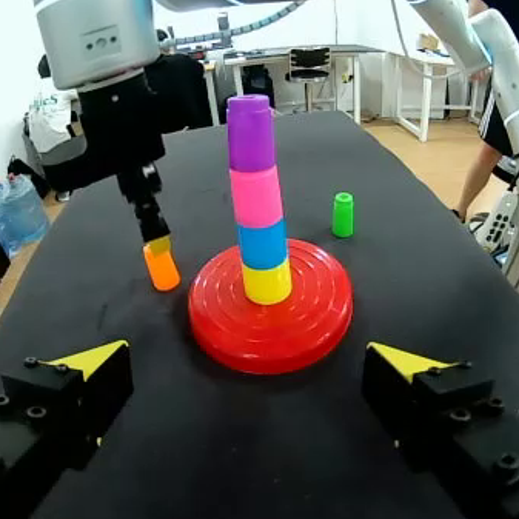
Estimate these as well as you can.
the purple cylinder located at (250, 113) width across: 0.031 meters
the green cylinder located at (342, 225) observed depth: 0.402 meters
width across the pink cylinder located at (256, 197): 0.036 meters
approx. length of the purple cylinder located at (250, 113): 0.055 meters
